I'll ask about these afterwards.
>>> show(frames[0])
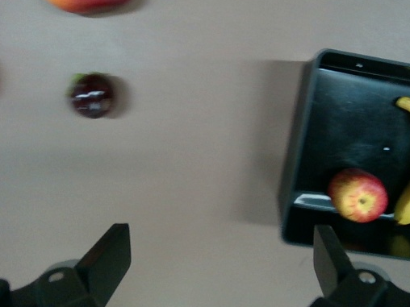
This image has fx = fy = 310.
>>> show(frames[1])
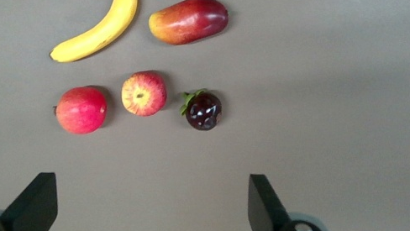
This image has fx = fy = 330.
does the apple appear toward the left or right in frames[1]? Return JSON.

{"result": "left"}

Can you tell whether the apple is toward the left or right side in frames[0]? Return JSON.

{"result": "right"}

